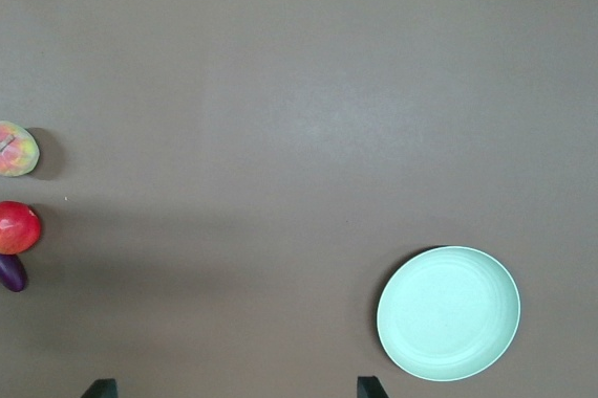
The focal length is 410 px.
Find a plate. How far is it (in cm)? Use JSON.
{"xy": [449, 304], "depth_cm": 65.3}
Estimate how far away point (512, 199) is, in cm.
61.9
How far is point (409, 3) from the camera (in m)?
0.569
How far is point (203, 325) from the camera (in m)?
0.670
